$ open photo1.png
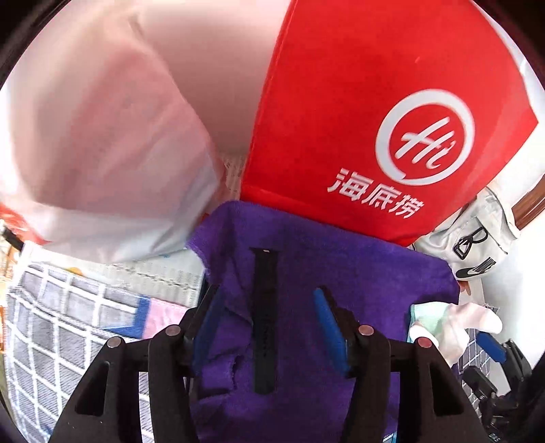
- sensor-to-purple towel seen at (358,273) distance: 0.217 m
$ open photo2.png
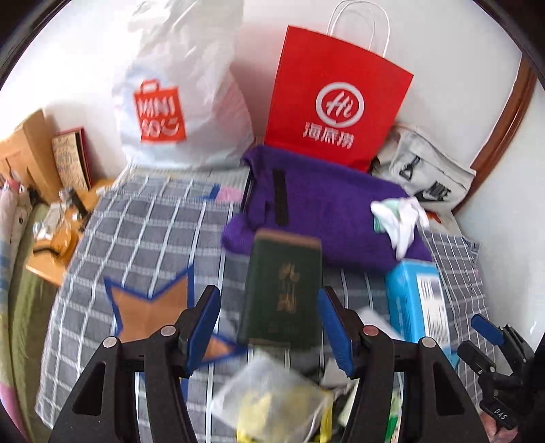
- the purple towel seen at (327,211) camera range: 0.349 m
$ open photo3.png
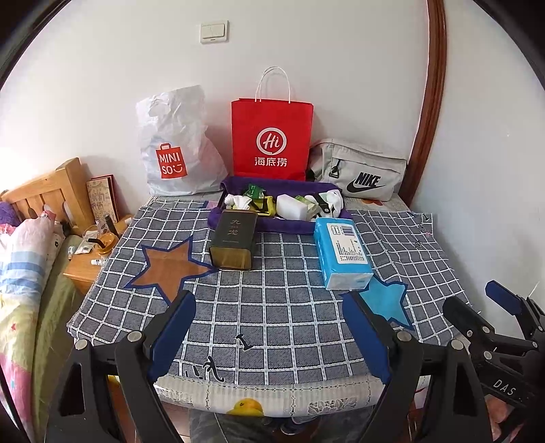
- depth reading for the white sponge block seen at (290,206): 0.499 m
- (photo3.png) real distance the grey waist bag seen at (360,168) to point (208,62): 0.598 m
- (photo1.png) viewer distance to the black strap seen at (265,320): 0.172 m
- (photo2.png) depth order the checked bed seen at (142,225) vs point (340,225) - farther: Point (340,225)
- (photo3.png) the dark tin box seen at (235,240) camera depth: 0.382 m
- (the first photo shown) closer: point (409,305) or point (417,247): Point (409,305)
